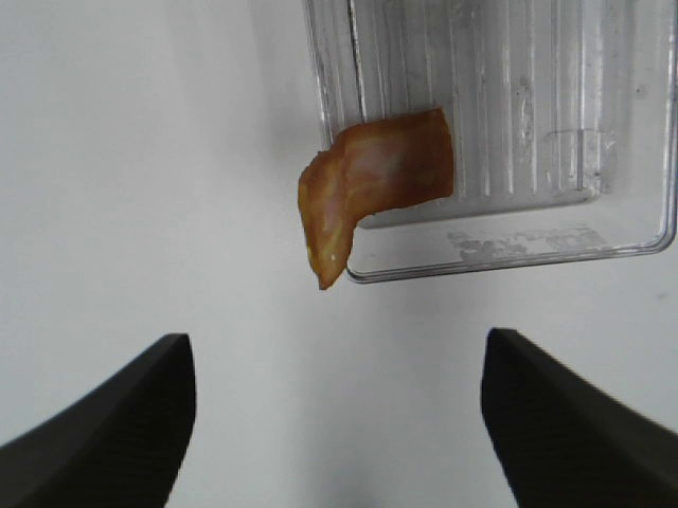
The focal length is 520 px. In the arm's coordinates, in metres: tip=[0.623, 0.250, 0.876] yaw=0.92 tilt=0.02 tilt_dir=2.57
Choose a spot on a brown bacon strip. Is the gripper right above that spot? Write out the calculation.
Brown bacon strip: at (371, 185)
Spot straight below the gripper: (334, 261)
Offset right in the picture ≈ 0.018 m
Offset up in the picture ≈ 0.008 m
Picture right, in the arm's axes = (cos(yaw), sin(yaw)) = (cos(0.92), sin(0.92)) = (0.606, 0.796)
Picture up, in the arm's axes = (-sin(yaw), cos(yaw)) = (-0.796, 0.606)
Move = offset right × picture right + offset up × picture up = 0.018 × (0.606, 0.796) + 0.008 × (-0.796, 0.606) = (0.005, 0.019) m
New position = tip + move = (0.623, 0.250) + (0.005, 0.019) = (0.628, 0.269) m
Length of the move = √(0.005² + 0.019²) = 0.01965 m
Lined up (within 0.02 m)? 0.01965 < 0.02, so yes
